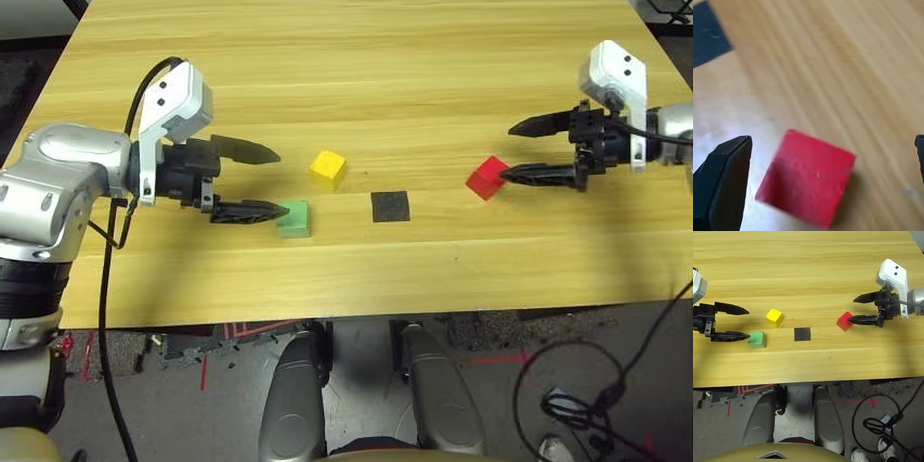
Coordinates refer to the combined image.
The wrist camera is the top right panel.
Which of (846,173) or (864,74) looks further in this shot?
(864,74)

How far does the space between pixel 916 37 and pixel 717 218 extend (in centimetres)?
19.4

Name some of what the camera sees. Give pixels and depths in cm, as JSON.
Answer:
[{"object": "red block", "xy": [806, 177], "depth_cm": 14.0}]

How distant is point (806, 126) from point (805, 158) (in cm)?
5.2

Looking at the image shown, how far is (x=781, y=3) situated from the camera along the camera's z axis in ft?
0.757

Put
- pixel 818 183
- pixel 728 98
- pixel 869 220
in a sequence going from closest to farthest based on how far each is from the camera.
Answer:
pixel 818 183, pixel 869 220, pixel 728 98

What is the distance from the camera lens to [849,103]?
0.652ft

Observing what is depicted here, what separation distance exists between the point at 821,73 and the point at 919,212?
0.111 meters

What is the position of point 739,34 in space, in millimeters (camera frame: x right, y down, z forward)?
(-52, -61, 221)

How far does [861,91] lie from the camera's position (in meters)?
0.202

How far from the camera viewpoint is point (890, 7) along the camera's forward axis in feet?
0.748

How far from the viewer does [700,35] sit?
0.222m

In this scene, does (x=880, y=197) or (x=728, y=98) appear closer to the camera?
(x=880, y=197)

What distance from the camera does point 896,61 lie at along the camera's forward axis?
211mm

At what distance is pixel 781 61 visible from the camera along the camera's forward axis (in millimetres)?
212

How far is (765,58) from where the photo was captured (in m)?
0.213

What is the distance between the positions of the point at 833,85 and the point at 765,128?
0.056 meters

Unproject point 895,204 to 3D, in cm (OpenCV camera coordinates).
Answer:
(5.2, 5.4, 17.4)
